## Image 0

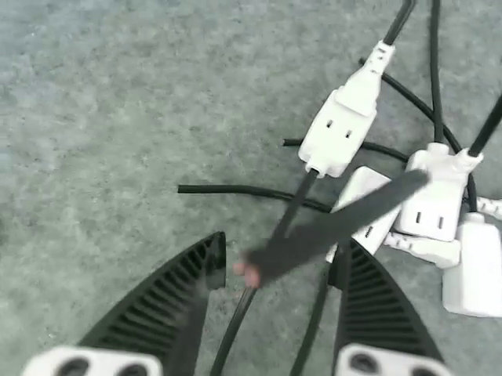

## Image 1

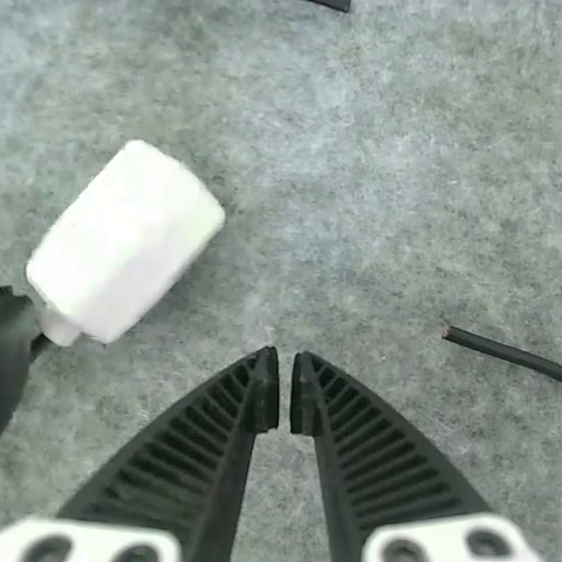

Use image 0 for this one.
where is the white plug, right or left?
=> right
